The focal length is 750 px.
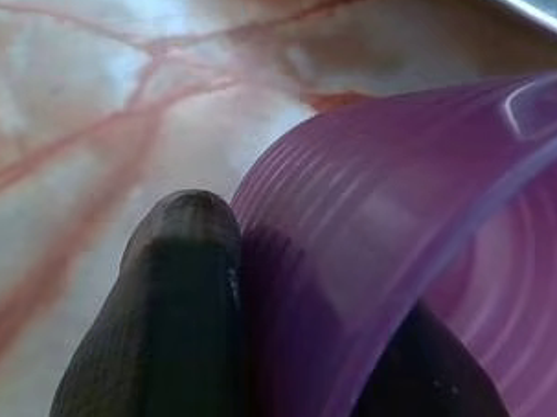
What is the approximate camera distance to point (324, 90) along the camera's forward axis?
165 mm

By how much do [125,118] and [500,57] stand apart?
83mm

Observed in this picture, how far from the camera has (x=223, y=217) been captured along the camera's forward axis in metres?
0.098

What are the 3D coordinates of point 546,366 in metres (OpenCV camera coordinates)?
(0.045, 0.026, 0.133)

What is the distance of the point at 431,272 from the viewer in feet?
0.201

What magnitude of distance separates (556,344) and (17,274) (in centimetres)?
10.2

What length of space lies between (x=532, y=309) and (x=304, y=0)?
0.271ft

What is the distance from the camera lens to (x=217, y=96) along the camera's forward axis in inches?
6.42

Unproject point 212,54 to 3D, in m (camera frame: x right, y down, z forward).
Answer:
(-0.015, -0.035, 0.165)

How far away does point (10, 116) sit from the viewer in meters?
0.159

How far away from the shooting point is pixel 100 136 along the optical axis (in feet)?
0.521

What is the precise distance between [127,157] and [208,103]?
2.1 centimetres

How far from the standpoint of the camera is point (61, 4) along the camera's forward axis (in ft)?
0.546

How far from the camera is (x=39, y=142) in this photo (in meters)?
0.158

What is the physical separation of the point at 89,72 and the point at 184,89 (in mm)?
22

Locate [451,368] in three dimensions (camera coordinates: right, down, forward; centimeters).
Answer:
(1.5, 1.4, 6.7)

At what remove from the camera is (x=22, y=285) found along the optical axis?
0.150 metres
